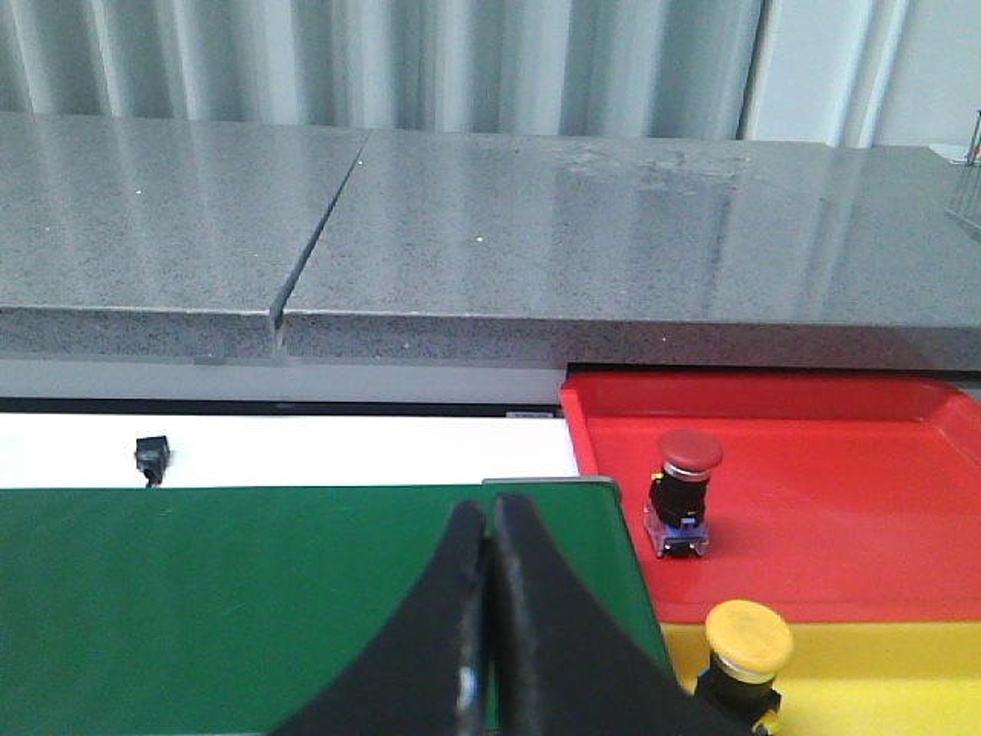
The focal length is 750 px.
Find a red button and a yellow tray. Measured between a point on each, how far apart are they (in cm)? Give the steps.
Red button: at (693, 451), depth ≈ 45.3 cm
Yellow tray: at (856, 678), depth ≈ 40.4 cm
Offset in the image plane ≈ 13.4 cm
Depth offset = 45.3 − 40.4 = 4.9 cm
Total distance = √(offset in the image plane² + depth offset²) = √(13.4² + 4.9²) = 14.3 cm
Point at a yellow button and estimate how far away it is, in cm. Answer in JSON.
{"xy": [747, 632], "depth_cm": 33.6}
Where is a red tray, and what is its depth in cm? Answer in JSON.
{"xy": [843, 517], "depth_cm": 51.9}
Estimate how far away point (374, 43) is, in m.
1.05
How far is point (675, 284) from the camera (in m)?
0.63
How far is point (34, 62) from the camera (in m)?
1.06
